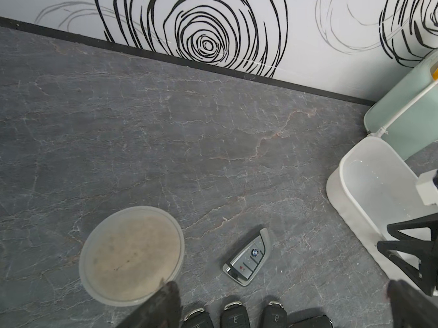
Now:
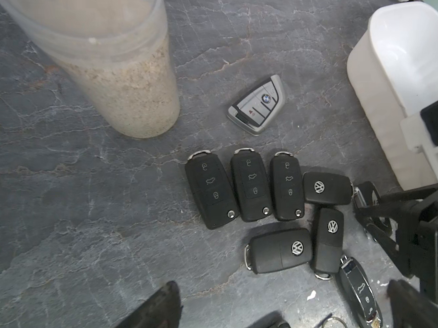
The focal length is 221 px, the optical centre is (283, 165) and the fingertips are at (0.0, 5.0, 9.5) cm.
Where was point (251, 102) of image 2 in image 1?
[242, 258]
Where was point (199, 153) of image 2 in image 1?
[194, 313]
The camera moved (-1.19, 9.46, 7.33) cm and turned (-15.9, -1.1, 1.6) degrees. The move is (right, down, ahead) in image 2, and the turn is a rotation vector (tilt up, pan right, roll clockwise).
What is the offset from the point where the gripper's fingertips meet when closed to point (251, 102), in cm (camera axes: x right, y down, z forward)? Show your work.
Match in image 1: (242, 258)
Lens distortion: small, but non-square pixels can throw off triangulation
Estimated depth ≈ 23.7 cm
Right of the camera ≈ -3.5 cm
Down from the camera ≈ -6.3 cm
From the fingertips = (right, down, depth) - fingertips = (-3.5, -6.3, 23.7) - (0.0, 5.0, 9.5) = (-3.5, -11.3, 14.2) cm
Between the fingers? no
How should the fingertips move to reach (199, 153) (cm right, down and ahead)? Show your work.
Match in image 1: (194, 313)
Lens distortion: small, but non-square pixels can throw off triangulation
Estimated depth ≈ 21.1 cm
Right of the camera = (x - centre x) · depth / focal length = (199 - 283) · 21.1 / 221 = -8.0 cm
Down from the camera = (y - centre y) · depth / focal length = (153 - 165) · 21.1 / 221 = -1.1 cm
From the fingertips = (right, down, depth) - fingertips = (-8.0, -1.1, 21.1) - (0.0, 5.0, 9.5) = (-8.0, -6.1, 11.6) cm
Between the fingers? no
